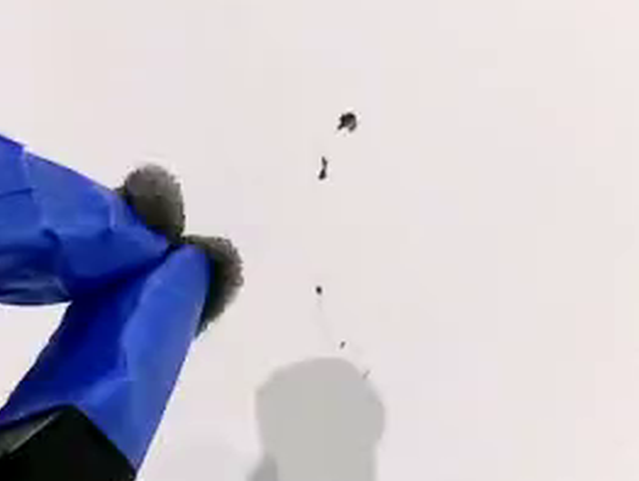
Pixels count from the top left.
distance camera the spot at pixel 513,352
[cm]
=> 15.3cm
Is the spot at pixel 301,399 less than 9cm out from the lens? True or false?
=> False
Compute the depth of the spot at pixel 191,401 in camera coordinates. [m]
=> 0.182m
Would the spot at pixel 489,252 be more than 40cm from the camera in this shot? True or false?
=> False
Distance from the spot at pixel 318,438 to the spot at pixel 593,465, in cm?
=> 4.2cm
